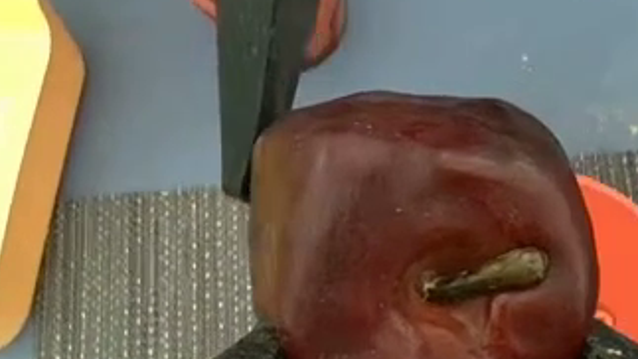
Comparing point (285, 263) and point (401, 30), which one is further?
point (401, 30)

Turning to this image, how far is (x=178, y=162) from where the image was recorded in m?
0.35

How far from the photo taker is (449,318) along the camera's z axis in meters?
0.09

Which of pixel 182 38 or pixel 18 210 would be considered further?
pixel 182 38

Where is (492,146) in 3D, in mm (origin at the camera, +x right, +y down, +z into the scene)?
(24, -4, 86)

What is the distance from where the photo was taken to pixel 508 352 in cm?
8.8

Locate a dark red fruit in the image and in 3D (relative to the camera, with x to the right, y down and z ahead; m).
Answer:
(419, 273), at (0.014, 0.013, 0.088)

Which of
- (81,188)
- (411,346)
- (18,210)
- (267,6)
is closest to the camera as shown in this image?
(411,346)

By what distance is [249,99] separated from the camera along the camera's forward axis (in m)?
0.11

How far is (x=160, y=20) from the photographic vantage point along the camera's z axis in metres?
0.37

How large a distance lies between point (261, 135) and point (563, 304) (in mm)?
53

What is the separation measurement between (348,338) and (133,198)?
0.908 feet

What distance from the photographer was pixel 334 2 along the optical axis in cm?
31.7

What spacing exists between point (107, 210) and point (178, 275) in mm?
53

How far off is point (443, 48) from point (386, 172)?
27.0 cm

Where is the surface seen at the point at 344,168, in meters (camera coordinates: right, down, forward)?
(0.004, -0.001, 0.087)

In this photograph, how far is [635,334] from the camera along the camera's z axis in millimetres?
257

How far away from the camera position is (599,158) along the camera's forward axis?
31.0cm
